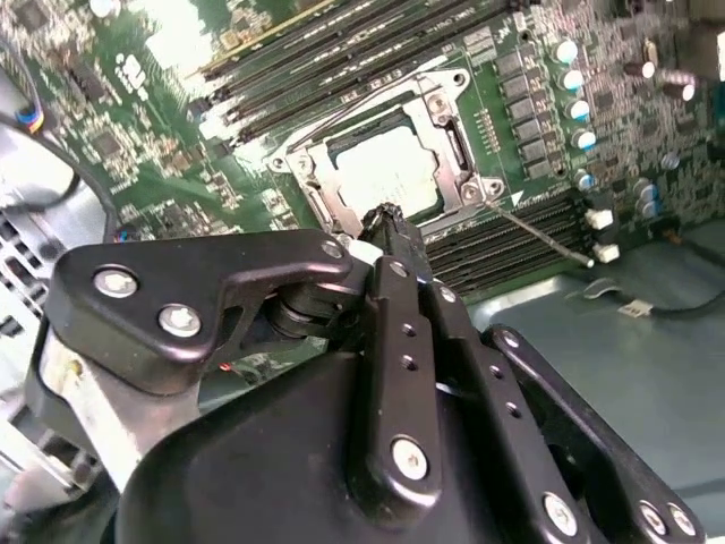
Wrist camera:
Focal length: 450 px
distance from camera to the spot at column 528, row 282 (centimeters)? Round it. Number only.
26

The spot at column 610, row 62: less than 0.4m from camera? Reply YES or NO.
YES

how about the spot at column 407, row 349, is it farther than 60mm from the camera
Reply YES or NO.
YES

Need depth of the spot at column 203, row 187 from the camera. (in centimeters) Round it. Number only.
24

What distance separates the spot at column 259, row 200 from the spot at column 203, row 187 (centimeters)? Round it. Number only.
3

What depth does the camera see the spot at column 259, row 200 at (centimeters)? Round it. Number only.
24

